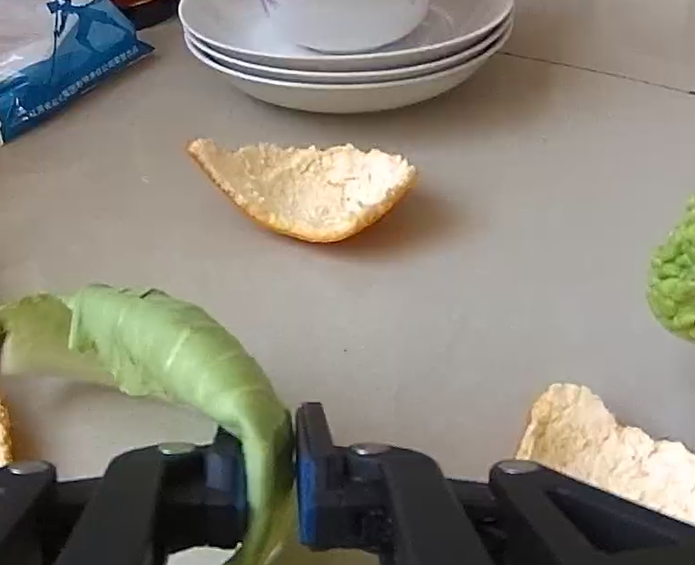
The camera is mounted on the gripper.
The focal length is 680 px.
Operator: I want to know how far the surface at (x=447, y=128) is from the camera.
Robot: ~328 millimeters.
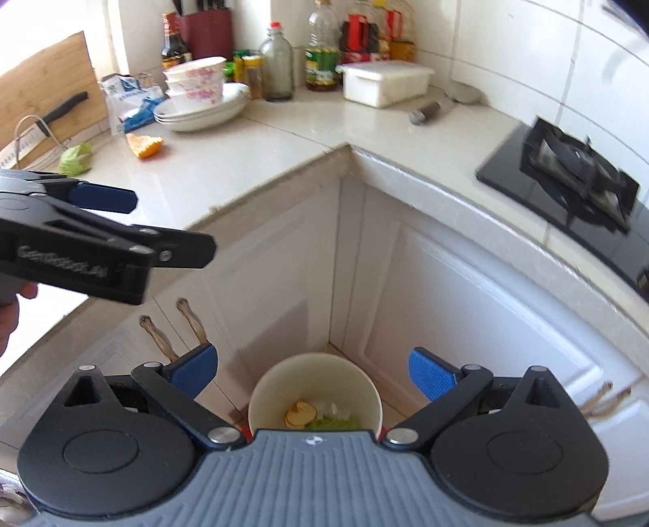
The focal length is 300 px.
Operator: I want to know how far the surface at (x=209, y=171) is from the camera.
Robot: ~359 millimeters.
